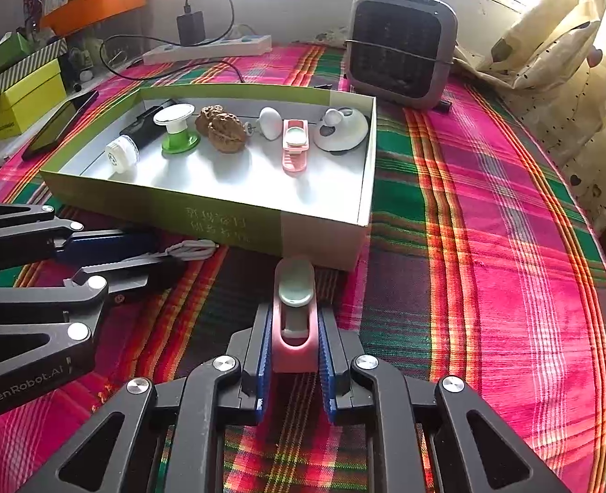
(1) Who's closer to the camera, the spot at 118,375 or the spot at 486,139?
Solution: the spot at 118,375
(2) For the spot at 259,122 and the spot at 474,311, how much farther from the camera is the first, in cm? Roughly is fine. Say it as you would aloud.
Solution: seven centimetres
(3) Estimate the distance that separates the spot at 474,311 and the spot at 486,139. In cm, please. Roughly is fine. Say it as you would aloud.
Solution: twenty-three centimetres
